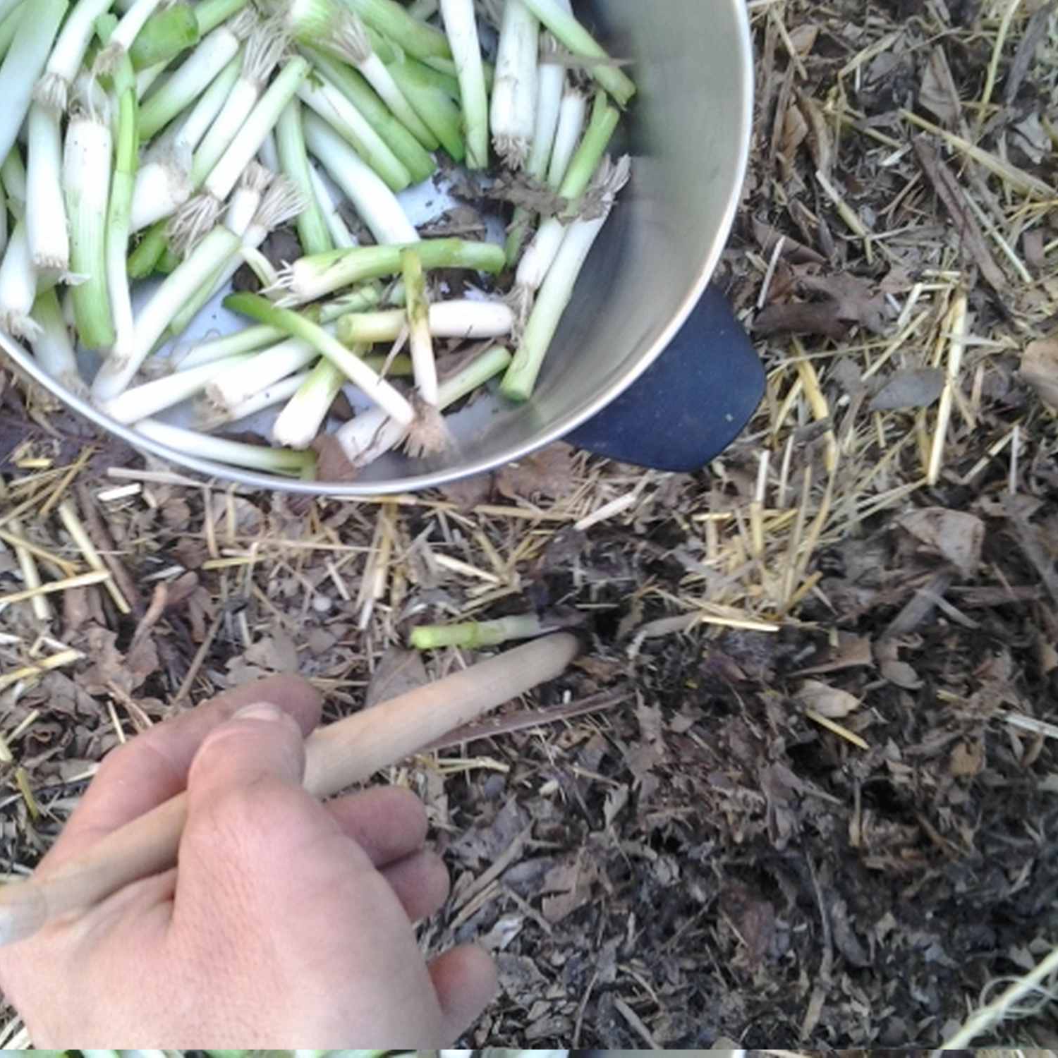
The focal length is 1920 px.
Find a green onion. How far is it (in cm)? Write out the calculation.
Location: (88, 216)
Edges: (85, 100), (96, 348)
Span in the image = sqrt((96 - 85)**2 + (348 - 100)**2) = 248 px
Actual span ~ 7.3 cm
Depth = focal length * actual span / span in the image = 1920 * 7.3 / 248 = 56.5 cm
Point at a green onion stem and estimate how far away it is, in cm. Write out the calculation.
Location: (326, 350)
Edges: (235, 293), (414, 413)
Span in the image = sqrt((414 - 235)**2 + (413 - 293)**2) = 216 px
Actual span ~ 6.4 cm
Depth = focal length * actual span / span in the image = 1920 * 6.4 / 216 = 56.9 cm
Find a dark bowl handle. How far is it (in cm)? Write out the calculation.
Location: (683, 396)
Edges: (617, 460), (747, 336)
Span in the image = sqrt((747 - 617)**2 + (460 - 336)**2) = 180 px
Actual span ~ 5.1 cm
Depth = focal length * actual span / span in the image = 1920 * 5.1 / 180 = 54.4 cm
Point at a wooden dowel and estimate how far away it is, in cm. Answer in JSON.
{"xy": [321, 779], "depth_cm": 49.2}
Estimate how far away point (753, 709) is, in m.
0.585
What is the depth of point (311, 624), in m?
0.596
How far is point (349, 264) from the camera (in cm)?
57.7
